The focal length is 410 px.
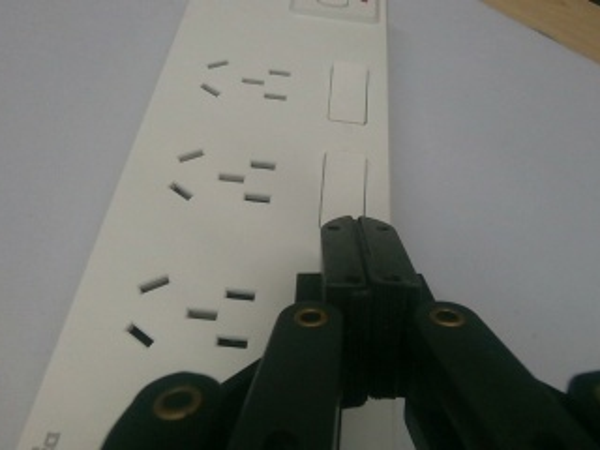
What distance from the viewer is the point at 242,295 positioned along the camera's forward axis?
0.368 ft

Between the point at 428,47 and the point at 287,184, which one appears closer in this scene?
the point at 287,184

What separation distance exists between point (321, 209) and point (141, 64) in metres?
0.118

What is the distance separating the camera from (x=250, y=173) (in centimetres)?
13.1

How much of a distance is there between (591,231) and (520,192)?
3.0 cm

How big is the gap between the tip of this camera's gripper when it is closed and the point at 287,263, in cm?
1.7

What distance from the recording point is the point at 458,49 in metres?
0.206

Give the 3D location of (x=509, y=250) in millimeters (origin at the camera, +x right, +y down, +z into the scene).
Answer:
(78, 9, 150)

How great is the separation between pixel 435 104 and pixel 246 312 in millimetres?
134

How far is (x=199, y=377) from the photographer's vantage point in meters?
0.061

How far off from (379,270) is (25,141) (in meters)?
0.152

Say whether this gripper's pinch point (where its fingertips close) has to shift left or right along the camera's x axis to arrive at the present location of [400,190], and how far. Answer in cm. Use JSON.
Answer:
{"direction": "right", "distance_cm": 2.8}

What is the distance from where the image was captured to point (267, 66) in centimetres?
15.5

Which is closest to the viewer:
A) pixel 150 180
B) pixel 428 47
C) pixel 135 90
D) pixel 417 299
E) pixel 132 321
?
pixel 417 299

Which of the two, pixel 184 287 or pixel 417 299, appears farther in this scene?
pixel 184 287

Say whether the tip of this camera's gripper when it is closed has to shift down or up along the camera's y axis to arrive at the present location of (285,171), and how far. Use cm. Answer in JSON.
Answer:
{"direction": "up", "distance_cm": 2.4}

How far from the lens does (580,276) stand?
14.6 cm

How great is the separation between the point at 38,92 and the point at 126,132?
4.4 centimetres

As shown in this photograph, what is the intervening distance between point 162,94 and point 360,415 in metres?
0.122

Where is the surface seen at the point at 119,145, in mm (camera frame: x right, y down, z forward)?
(-71, -31, 162)

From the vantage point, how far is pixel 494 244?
0.151 meters

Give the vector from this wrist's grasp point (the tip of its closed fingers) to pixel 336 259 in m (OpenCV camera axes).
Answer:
(-0.004, 0.001, -0.029)

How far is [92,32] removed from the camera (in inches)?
7.55

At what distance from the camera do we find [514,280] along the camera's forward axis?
0.473 ft

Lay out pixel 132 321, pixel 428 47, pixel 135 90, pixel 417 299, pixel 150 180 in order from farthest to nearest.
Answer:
1. pixel 428 47
2. pixel 135 90
3. pixel 150 180
4. pixel 132 321
5. pixel 417 299

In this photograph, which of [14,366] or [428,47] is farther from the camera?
[428,47]

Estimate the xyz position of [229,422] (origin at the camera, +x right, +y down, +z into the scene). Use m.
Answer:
(-0.010, 0.029, 0.060)
